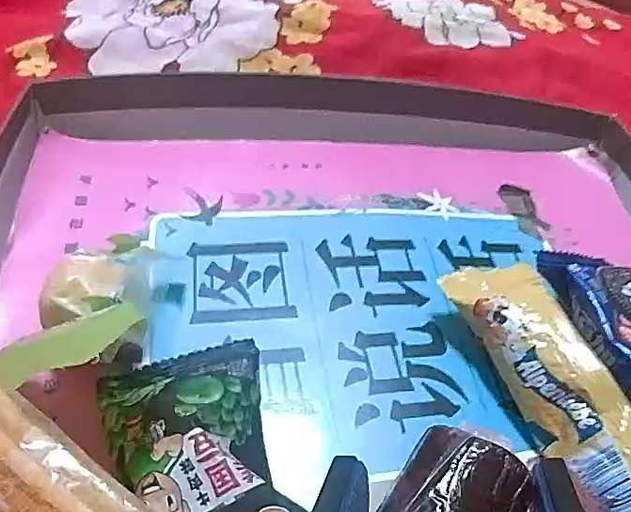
Find the depth of the green nut bag @ column 184, row 433. Round it. Spell it out.
Answer: fourteen centimetres
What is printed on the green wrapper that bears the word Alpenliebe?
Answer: That wrapper is yellow, not green.
Work out how far the yellow bar @ column 560, row 405 is from the camera's viewpoint. Round it. Spell it out.
Answer: sixteen centimetres
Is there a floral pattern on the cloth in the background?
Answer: Yes, the cloth has a floral pattern.
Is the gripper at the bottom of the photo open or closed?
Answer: The gripper is open, with its two dark fingers spread apart.
Distance from camera to the spot at pixel column 4, row 160: does it exceed 10 centimetres? Write 1 for yes and 0 for no.
Answer: 1
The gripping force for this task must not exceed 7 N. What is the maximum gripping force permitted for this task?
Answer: The maximum permitted gripping force is 7 N.
